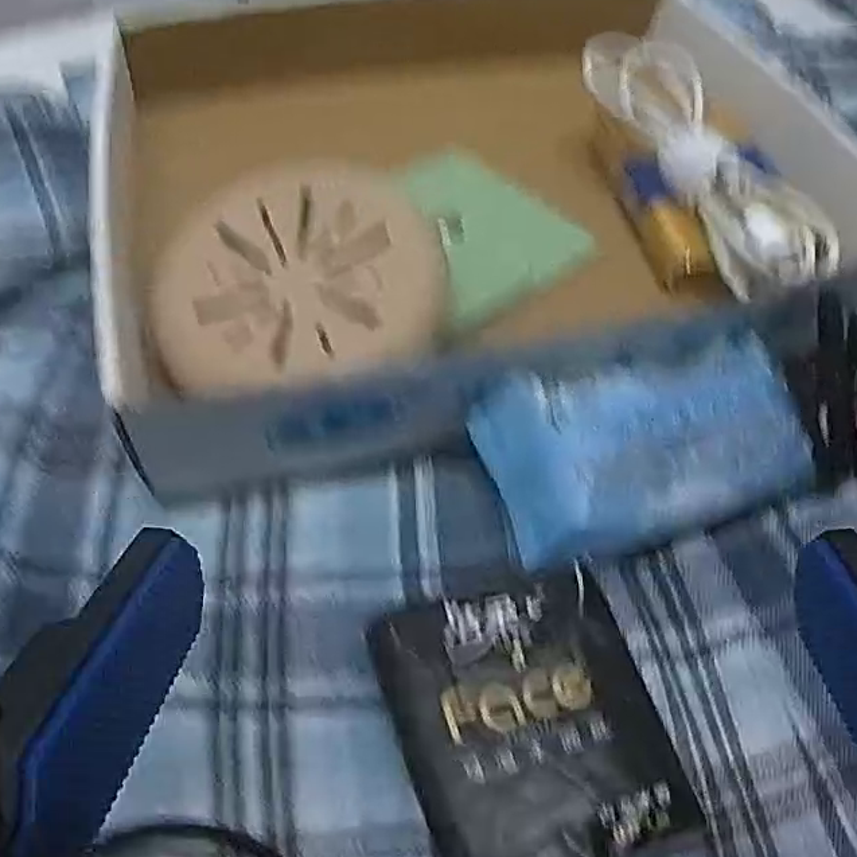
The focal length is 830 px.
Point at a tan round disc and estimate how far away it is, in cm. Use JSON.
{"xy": [300, 272], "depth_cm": 21.4}
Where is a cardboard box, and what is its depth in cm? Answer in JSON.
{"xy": [398, 71], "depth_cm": 33.2}
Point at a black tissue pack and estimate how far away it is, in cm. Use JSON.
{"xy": [540, 758], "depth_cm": 13.4}
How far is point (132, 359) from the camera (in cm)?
18.1
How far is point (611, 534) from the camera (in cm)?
17.3
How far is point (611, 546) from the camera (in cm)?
17.6
